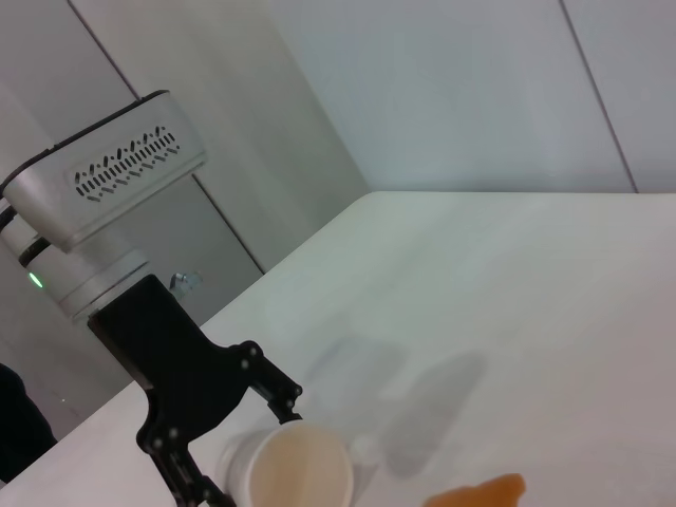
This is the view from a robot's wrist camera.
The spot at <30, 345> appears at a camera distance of 125.2 centimeters.
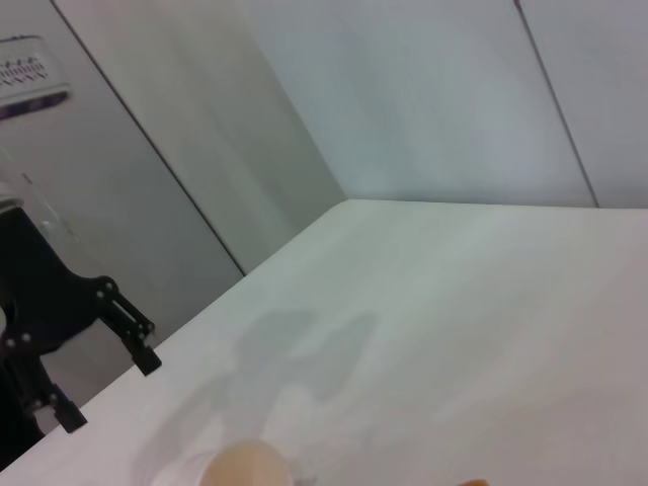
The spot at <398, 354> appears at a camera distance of 49.9 centimeters.
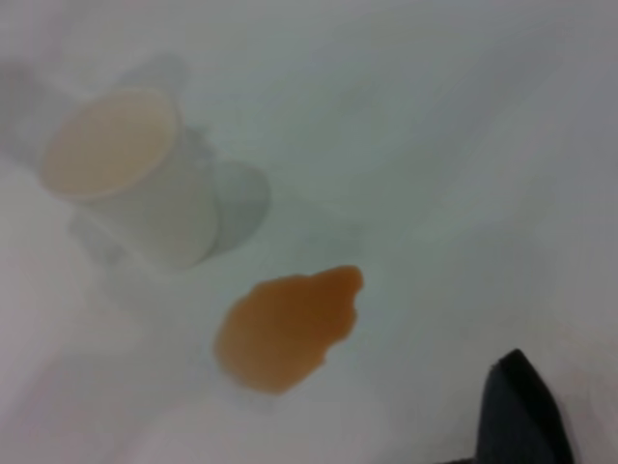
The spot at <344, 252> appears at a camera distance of 31.0 centimeters.
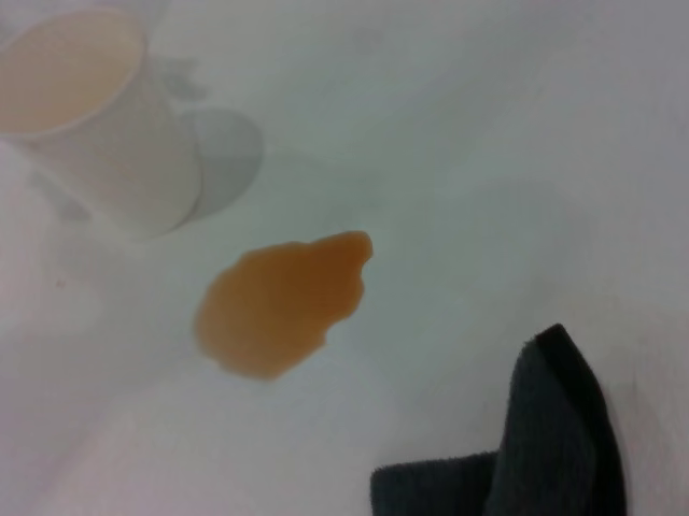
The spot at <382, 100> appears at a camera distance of 32.1 centimeters.
